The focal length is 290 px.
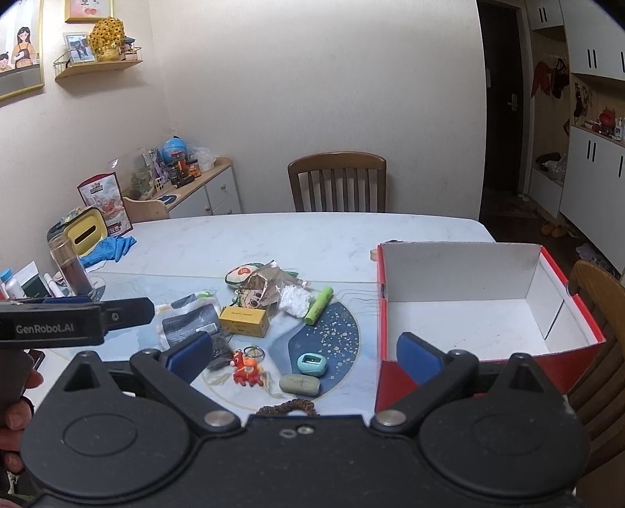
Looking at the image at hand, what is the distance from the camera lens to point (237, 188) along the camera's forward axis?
4.657ft

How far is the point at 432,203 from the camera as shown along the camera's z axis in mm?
1297

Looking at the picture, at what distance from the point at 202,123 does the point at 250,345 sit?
126.9 centimetres

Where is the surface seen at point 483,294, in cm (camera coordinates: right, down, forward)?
(26.9, 4.2, 39.9)

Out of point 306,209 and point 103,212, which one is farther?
point 306,209

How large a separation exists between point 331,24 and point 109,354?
1.363 meters

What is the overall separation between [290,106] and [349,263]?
0.960 metres

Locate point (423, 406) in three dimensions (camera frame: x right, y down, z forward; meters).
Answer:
(0.026, 0.033, 0.060)

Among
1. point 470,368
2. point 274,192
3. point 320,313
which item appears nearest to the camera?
point 470,368

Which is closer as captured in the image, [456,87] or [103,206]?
[103,206]

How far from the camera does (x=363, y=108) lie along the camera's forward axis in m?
1.112

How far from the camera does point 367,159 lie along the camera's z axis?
1160 millimetres

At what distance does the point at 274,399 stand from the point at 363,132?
1.174m

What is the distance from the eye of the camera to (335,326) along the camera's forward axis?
1.364 ft

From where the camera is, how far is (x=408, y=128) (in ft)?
3.683

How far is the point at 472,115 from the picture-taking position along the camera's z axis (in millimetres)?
1019

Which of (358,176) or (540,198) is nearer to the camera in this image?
(358,176)

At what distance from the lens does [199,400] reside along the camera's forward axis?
61 mm

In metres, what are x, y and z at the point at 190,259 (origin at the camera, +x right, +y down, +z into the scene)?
(-0.301, -0.020, 0.660)

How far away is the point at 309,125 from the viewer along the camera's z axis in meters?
1.194

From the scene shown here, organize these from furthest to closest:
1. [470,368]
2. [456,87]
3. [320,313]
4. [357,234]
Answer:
[456,87] > [357,234] > [320,313] > [470,368]

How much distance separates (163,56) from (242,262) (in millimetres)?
1315

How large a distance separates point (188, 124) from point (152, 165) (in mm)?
333
